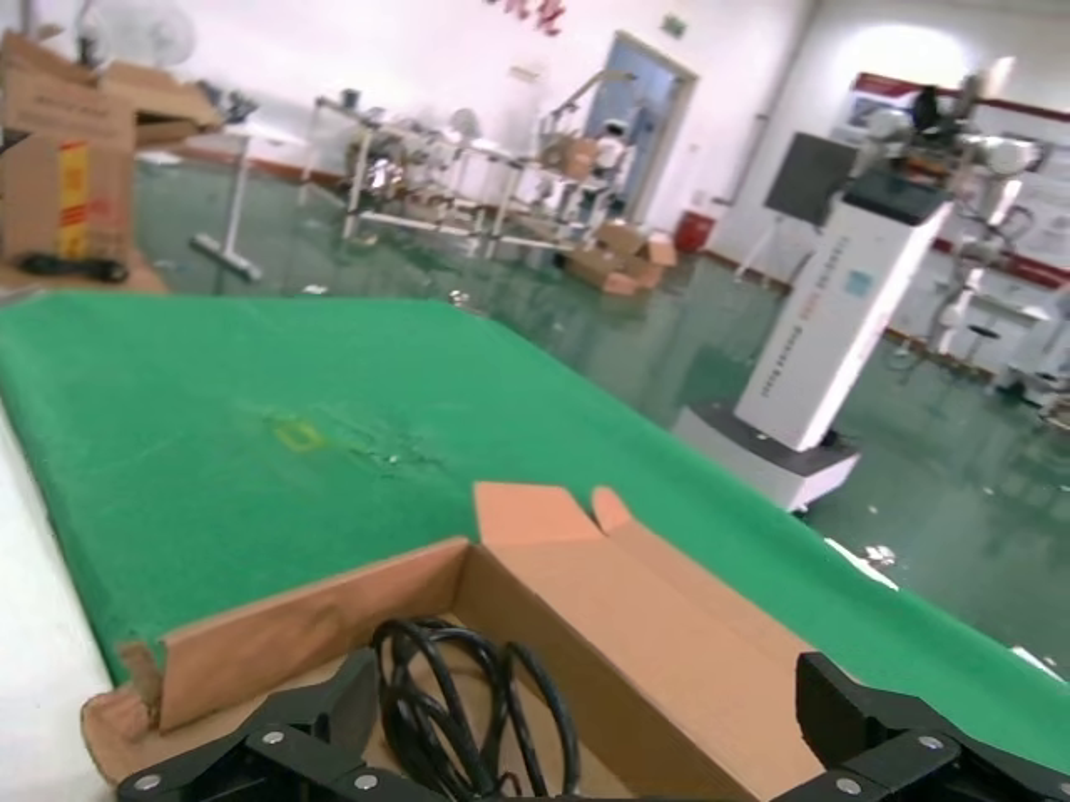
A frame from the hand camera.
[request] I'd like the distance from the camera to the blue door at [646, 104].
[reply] Around 603.8 cm.
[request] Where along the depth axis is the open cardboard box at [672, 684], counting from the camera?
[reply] About 35.9 cm from the camera.
